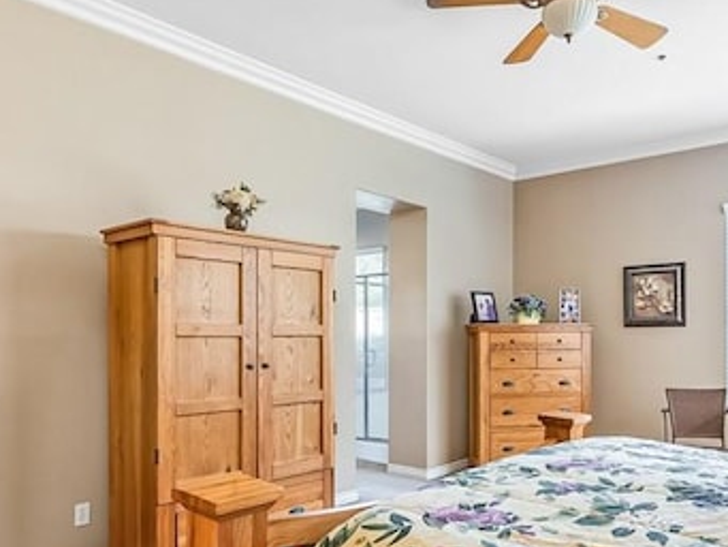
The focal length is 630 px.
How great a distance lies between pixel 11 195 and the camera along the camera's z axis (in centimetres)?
320

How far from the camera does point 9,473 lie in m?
3.05

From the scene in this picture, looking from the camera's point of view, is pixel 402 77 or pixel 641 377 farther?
pixel 641 377

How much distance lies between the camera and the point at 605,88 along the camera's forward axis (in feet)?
13.2

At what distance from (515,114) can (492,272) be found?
1.67 meters

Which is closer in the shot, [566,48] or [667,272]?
[566,48]

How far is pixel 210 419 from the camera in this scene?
3125 millimetres

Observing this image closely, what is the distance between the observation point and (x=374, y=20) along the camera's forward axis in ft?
11.0

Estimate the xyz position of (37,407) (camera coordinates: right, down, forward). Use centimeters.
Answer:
(-150, 64, 317)

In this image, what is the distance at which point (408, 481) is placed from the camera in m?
5.07

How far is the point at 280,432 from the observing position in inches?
134

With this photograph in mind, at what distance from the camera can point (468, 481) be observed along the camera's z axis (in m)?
1.94

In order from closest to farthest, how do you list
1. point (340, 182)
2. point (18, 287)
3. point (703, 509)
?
point (703, 509) → point (18, 287) → point (340, 182)

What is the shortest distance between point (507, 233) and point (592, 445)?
3772mm

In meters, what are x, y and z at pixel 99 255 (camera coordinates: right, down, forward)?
(-1.30, -0.07, 3.43)

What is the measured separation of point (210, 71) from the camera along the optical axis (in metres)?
3.90

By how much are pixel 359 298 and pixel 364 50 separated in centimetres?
319

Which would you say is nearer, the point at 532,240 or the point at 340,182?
the point at 340,182

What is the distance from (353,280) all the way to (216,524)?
314 cm

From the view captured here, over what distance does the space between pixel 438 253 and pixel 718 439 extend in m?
2.64

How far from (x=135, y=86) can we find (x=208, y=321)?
1.35 meters

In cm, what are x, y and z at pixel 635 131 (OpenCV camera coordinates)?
(214, -112, 480)

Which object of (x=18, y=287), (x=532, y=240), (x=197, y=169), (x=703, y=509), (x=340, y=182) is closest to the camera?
(x=703, y=509)
